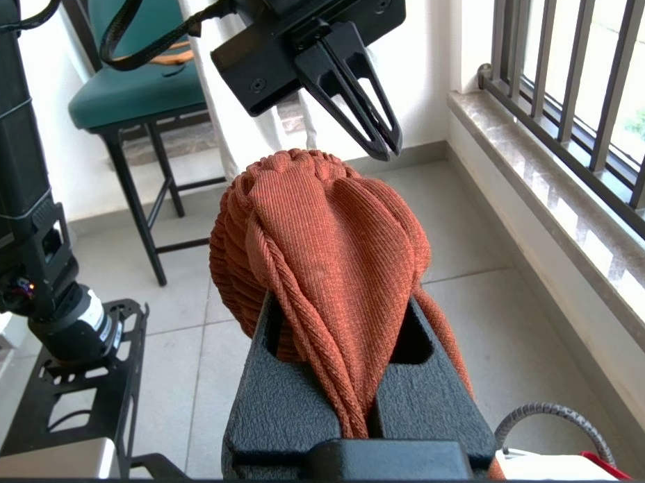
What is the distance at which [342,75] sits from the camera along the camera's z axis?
23.9 centimetres

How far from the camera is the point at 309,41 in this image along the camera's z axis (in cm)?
23.8

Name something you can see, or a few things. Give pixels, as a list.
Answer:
- green chair [137, 94]

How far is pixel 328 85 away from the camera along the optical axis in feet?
0.80

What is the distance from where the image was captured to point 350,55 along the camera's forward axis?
9.44 inches

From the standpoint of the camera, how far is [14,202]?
399 mm

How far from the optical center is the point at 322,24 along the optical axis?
234mm

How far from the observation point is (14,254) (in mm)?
435

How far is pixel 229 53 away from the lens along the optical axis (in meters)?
0.24
